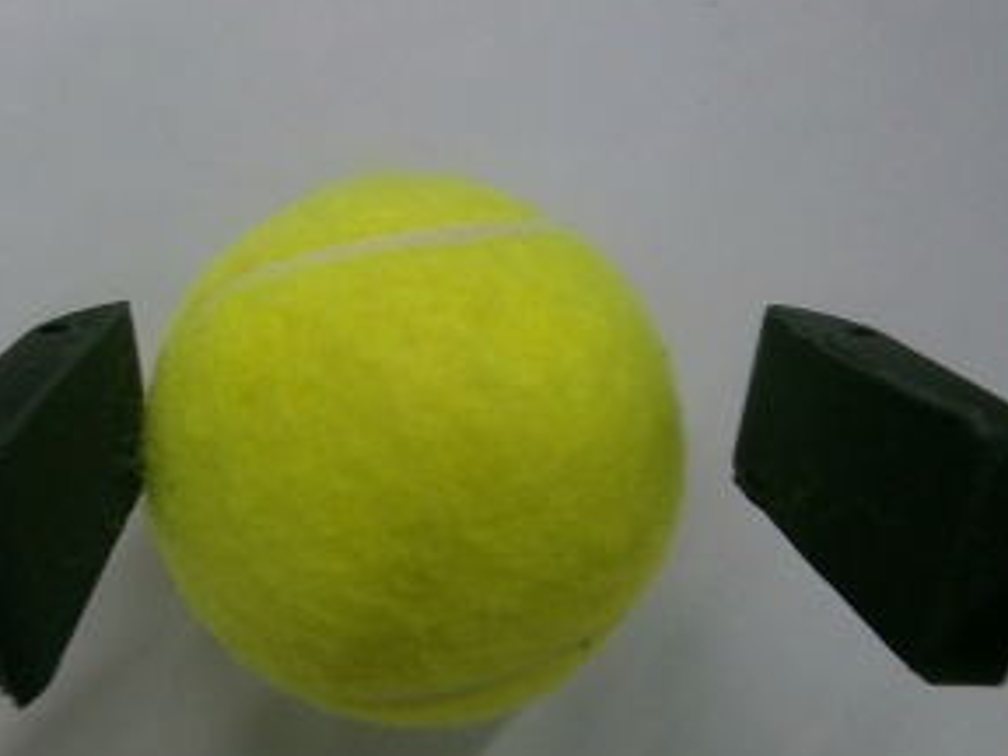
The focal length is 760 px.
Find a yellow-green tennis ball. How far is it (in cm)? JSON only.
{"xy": [418, 442], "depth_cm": 6.5}
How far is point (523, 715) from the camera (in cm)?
12.0
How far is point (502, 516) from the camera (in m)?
0.067
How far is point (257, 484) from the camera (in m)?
0.069
